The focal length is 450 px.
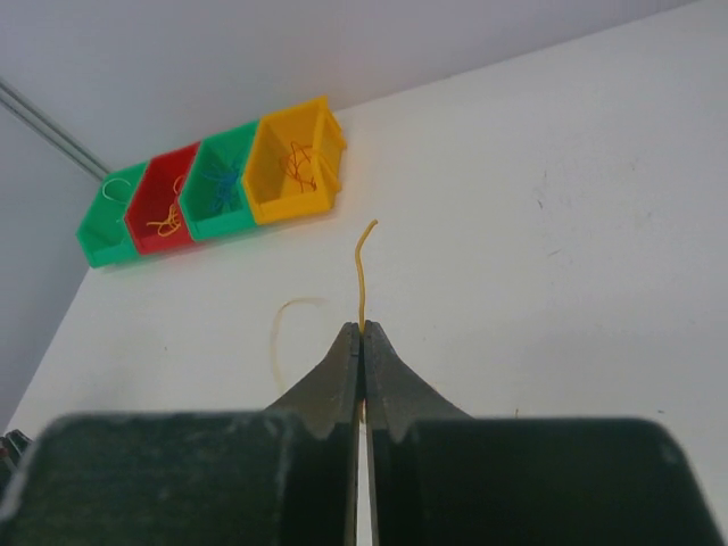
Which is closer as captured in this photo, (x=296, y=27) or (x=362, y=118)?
(x=296, y=27)

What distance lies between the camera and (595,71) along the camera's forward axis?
22.47 inches

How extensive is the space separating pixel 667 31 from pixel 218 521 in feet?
2.423

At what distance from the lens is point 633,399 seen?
35.9cm

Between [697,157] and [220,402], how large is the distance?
1.938 feet

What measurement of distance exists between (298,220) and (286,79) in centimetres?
25.0

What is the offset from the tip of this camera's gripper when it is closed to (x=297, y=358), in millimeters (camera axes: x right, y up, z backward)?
(-78, -76, -372)

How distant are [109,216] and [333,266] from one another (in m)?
0.506

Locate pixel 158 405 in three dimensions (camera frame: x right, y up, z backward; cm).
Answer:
(-26.8, -16.4, -57.3)

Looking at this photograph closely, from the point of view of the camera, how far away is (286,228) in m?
0.656

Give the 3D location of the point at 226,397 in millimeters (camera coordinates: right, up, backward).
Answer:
(-167, -143, -534)

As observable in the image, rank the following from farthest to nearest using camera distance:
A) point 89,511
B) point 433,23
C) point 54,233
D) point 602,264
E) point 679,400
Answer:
1. point 54,233
2. point 433,23
3. point 602,264
4. point 679,400
5. point 89,511

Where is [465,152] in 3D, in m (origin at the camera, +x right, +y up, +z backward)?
(0.134, 0.168, -0.589)

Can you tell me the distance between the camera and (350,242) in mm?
586

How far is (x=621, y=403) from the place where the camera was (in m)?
0.361

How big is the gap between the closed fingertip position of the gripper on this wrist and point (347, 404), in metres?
0.068

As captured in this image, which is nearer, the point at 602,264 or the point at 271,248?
the point at 602,264

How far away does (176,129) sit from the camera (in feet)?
2.730

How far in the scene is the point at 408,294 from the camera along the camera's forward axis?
19.90 inches

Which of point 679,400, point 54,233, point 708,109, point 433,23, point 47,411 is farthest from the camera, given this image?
point 54,233

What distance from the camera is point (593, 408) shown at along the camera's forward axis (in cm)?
36.8

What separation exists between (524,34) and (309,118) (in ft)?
1.081

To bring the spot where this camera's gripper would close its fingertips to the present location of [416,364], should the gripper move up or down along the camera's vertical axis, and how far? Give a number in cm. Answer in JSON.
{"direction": "down", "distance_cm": 7.0}

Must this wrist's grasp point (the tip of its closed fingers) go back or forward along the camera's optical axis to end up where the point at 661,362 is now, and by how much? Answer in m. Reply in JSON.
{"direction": "forward", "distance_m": 0.216}

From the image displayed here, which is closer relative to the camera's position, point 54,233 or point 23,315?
point 23,315

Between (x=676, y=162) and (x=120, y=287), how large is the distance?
817 millimetres

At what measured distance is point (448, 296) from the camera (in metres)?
0.483
